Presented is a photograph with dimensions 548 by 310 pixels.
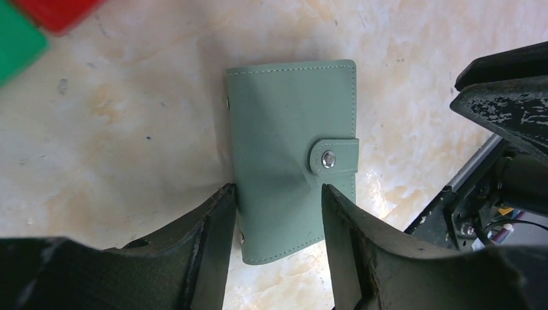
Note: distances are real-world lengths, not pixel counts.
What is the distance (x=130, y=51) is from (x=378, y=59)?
15.3 centimetres

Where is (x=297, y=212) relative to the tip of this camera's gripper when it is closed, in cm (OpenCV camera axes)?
(1.1, 1.4, 1.1)

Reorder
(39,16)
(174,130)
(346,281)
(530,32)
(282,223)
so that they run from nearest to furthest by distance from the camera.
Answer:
(39,16) → (346,281) → (174,130) → (282,223) → (530,32)

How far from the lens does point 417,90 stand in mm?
222

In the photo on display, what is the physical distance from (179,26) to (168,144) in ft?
0.178

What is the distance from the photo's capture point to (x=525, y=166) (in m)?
0.279

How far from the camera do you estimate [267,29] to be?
0.480ft

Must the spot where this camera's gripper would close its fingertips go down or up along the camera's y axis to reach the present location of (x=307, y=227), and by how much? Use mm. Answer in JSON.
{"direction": "down", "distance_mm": 24}

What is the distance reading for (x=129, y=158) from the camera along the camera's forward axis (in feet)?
0.409

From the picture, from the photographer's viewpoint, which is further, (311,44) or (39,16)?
(311,44)

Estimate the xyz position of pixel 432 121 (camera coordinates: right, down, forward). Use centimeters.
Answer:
(13.4, -2.9, 24.1)

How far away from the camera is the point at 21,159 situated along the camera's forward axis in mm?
105

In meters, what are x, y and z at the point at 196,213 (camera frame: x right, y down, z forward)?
(-0.030, 0.021, 0.101)

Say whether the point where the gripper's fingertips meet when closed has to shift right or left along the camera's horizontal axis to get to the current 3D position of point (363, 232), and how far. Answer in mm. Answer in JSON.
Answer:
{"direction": "right", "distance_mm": 26}

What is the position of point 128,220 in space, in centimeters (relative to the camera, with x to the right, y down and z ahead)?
(-7.0, 3.1, 13.0)

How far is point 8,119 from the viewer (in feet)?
0.332

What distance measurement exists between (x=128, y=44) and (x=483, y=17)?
29.3 centimetres

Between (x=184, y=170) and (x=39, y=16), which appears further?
(x=184, y=170)

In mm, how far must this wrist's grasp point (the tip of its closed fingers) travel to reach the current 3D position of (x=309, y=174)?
22

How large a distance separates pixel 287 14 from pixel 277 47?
19 millimetres

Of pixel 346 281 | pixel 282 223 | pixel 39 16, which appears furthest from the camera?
pixel 282 223

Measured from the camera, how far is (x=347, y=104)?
0.521 feet

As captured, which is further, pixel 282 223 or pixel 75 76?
pixel 282 223

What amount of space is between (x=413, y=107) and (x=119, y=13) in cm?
20.6

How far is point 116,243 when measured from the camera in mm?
129

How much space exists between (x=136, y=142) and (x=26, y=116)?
38 mm

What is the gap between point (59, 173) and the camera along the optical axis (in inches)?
4.42
